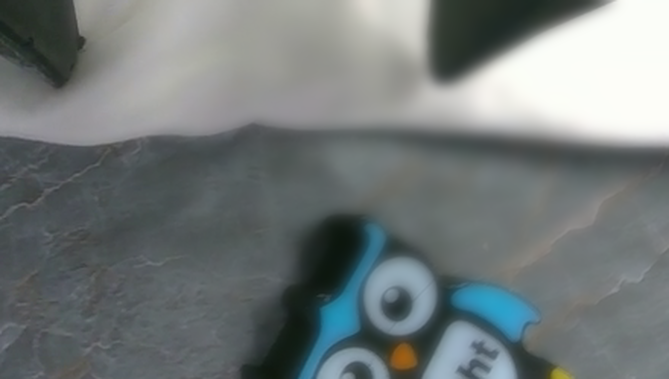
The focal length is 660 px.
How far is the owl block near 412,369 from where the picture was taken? 15.4 centimetres
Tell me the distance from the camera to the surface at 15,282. 14.1 centimetres
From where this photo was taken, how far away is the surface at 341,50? 16.9 centimetres
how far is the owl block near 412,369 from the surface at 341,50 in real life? 7.9 centimetres
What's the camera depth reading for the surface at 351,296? 14.9 centimetres
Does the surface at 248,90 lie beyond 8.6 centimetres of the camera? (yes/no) Yes
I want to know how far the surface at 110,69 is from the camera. 14.5 centimetres
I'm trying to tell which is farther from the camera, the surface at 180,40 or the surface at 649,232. The surface at 649,232
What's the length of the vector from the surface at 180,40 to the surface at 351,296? 7.1 centimetres
